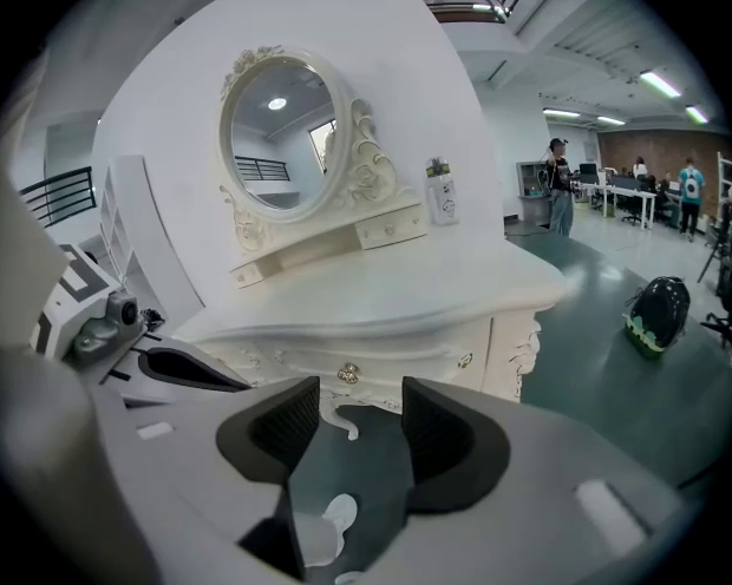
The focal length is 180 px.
When you look at this photo, can you tell me which of the two, pixel <276, 178> or pixel <270, 350>, is positioned farther away from the camera that took it?
Measured from the camera, the farther of pixel <276, 178> and pixel <270, 350> is pixel <276, 178>.

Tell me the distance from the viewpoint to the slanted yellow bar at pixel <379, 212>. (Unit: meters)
I can't answer that: there isn't a slanted yellow bar in the photo.

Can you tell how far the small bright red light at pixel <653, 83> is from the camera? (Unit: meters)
There isn't a small bright red light in this view.

Locate any drawer with one point.
<396, 361>

